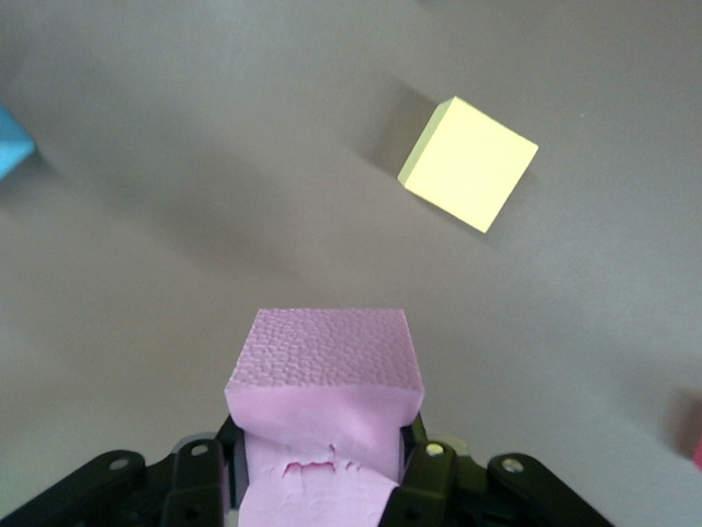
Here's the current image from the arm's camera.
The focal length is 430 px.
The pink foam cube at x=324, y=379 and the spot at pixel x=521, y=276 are 24.8 cm apart.
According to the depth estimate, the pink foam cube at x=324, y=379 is 14.3 cm from the camera.
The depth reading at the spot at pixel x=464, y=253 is 33.8 cm.
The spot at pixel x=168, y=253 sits 34.6 cm from the camera.
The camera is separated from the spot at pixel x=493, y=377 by 36.8 cm.
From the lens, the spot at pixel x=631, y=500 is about 40.0 cm away.
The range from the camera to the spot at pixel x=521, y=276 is 34.2 cm.
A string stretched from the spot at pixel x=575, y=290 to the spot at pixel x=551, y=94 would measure 15.3 cm.
